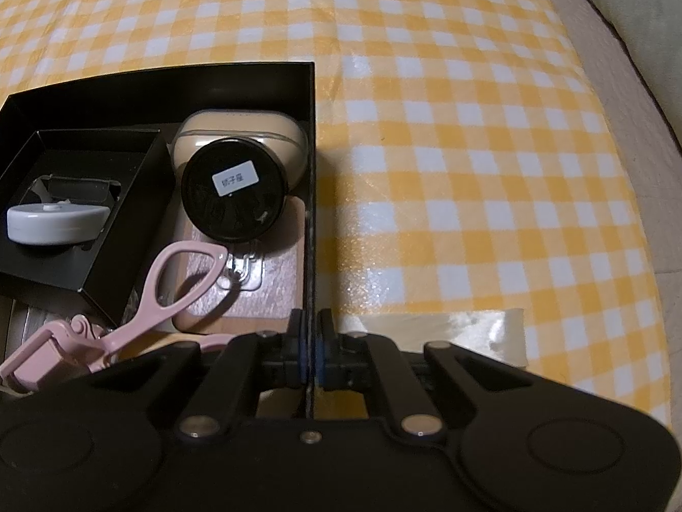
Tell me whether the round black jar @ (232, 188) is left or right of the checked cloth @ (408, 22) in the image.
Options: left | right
left
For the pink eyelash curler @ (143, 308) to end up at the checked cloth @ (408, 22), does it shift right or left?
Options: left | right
right
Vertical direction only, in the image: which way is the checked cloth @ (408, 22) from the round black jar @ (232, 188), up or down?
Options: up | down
up
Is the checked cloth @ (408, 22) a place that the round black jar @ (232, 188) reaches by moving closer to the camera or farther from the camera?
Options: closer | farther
farther
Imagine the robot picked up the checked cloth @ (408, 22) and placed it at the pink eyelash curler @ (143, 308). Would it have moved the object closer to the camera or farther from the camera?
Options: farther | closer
closer
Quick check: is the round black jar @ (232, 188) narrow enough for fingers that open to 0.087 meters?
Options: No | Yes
Yes
